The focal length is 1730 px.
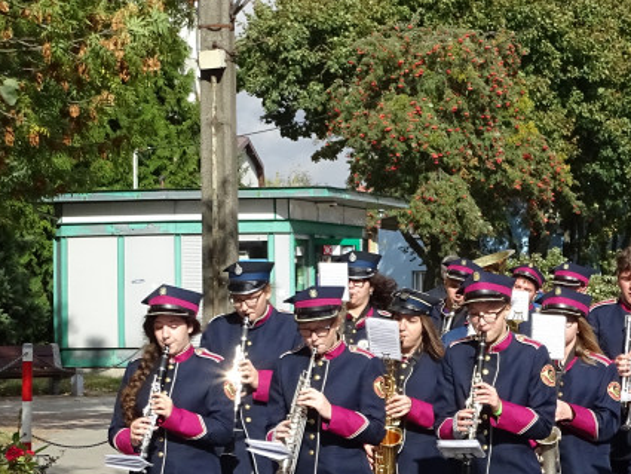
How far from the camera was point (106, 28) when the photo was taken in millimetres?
21066

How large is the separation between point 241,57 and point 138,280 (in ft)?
44.5

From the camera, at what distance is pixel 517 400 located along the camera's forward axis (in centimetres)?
777

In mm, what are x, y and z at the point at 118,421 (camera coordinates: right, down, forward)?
(-942, 880, 8322)

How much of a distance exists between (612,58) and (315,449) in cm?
3634

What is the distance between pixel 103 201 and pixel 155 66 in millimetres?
13690

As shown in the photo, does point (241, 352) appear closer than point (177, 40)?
Yes

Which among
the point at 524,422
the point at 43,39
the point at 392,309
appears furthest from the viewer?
the point at 43,39

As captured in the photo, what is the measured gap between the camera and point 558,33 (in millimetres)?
42012

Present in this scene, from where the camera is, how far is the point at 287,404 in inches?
315

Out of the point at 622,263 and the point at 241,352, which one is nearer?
the point at 241,352

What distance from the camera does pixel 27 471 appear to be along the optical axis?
1031 centimetres

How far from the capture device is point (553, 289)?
10.6 m

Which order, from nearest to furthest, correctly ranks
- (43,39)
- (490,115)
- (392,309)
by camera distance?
(392,309)
(43,39)
(490,115)

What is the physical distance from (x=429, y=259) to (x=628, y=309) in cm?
2045

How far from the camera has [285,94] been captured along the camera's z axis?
4595cm

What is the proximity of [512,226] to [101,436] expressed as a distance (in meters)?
19.4

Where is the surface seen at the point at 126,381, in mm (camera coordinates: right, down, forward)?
(-893, 684, 8270)

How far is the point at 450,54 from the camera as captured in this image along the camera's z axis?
94.8 feet

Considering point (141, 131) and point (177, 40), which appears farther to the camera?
point (141, 131)

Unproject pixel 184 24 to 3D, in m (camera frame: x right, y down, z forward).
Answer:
(-1.70, -2.77, 22.84)

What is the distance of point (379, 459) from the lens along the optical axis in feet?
26.3

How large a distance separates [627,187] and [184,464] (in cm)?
3995
